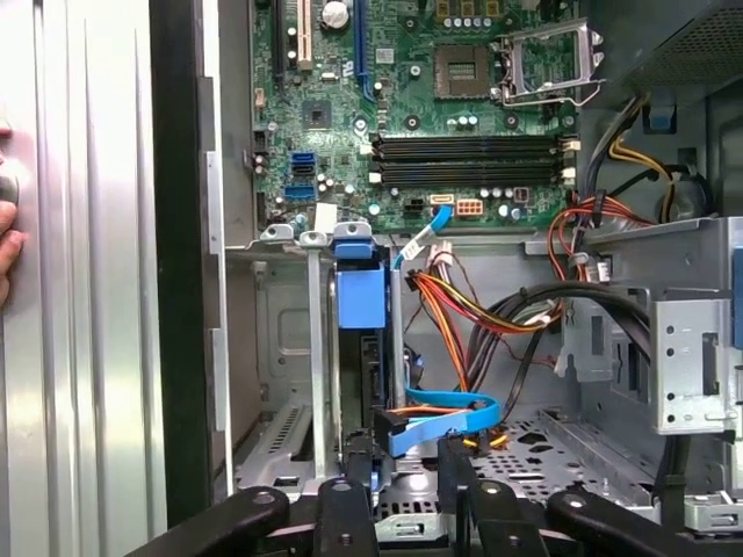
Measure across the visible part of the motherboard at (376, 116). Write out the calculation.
Physical span ≈ 24.8 cm
Edge pixels: (253, 116), (575, 116)
Span in pixels = 575 - 253 = 322 px
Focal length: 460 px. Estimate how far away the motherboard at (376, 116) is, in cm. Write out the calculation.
Distance from the camera = focal length × physical span / span in pixels = 460 × 24.8 / 322 = 35.4 cm
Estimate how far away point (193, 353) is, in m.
0.196
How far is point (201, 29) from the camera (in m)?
0.198
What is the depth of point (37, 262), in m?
0.371
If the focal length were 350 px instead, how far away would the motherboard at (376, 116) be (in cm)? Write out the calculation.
Distance from the camera = focal length × physical span / span in pixels = 350 × 24.8 / 322 = 27.0 cm
